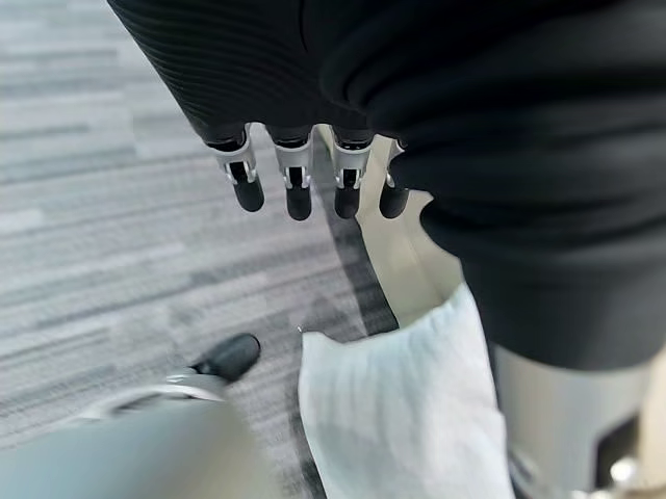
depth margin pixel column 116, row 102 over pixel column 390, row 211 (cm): 52
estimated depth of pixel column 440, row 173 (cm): 6
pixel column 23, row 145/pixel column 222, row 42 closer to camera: pixel column 222, row 42
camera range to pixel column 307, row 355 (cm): 61
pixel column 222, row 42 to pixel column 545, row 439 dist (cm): 11
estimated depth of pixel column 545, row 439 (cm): 7
